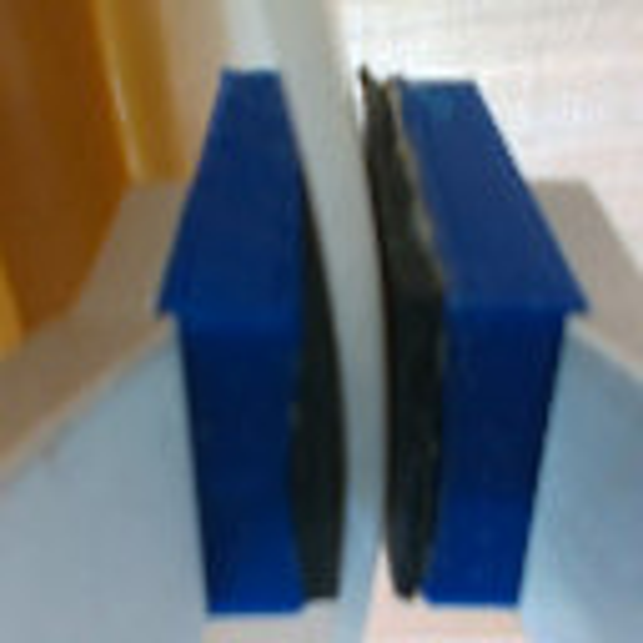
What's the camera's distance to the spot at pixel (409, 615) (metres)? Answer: The estimated depth of the spot at pixel (409, 615) from the camera is 0.284 metres.
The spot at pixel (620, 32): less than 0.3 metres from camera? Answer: Yep.
